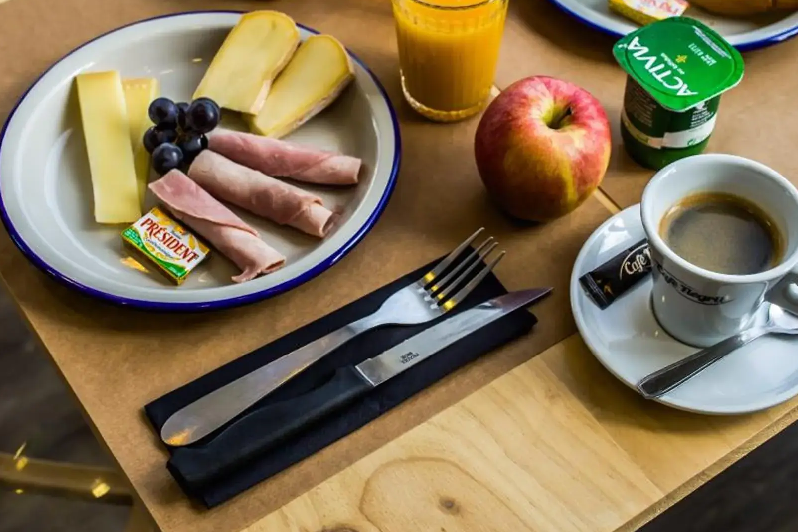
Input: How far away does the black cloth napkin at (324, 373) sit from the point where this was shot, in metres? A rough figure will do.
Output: Around 1.01 m.
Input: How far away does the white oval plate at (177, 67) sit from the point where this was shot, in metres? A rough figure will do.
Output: Around 1.18 m.
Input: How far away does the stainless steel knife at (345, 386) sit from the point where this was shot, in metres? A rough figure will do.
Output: Around 1.00 m.
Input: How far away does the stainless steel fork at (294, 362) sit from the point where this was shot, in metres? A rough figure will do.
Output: Around 1.01 m.
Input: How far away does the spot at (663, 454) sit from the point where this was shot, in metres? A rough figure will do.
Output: Around 0.99 m.
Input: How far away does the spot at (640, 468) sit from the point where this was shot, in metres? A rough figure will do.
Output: Around 0.98 m.
